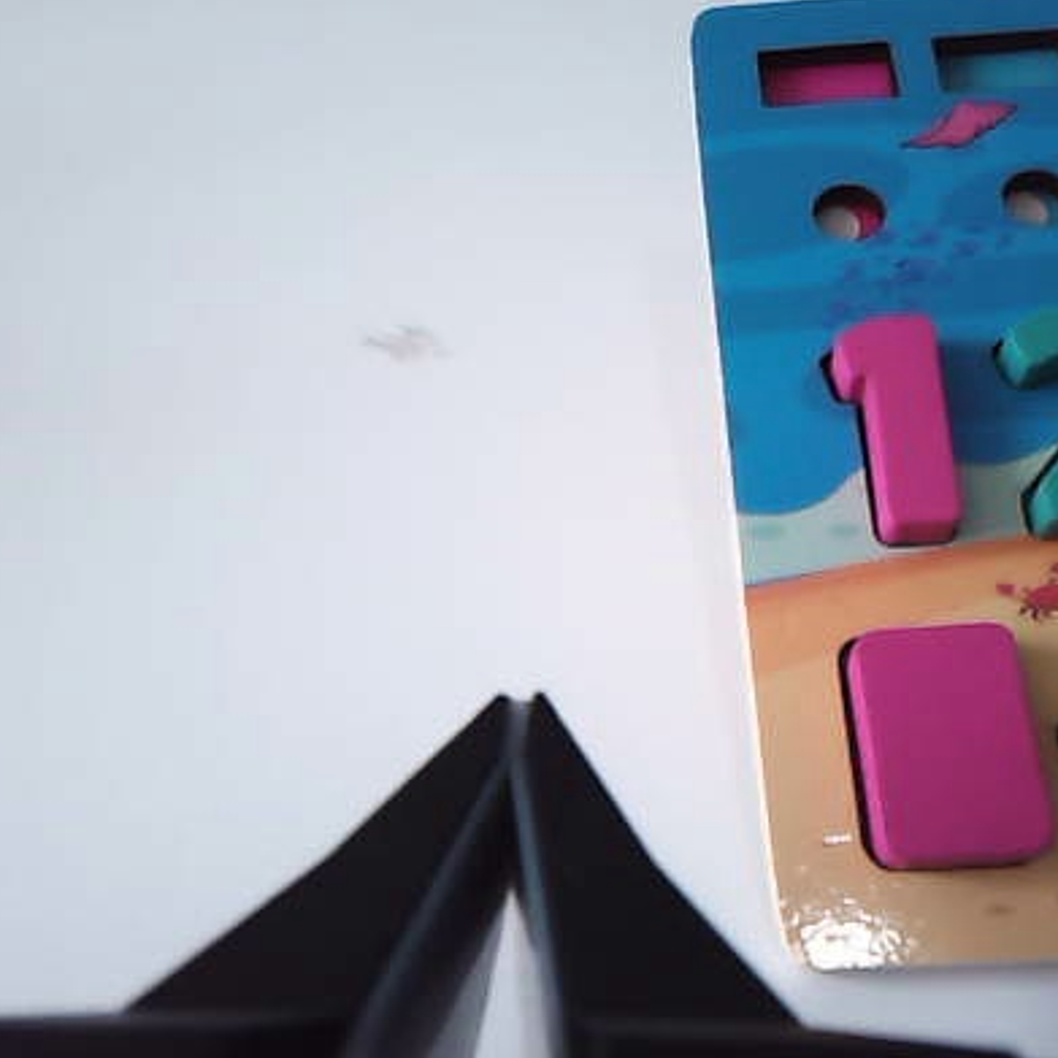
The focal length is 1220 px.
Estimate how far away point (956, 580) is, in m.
0.19
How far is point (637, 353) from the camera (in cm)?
29.2
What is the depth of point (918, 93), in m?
0.23
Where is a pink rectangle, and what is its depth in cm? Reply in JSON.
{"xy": [943, 745], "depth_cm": 18.0}
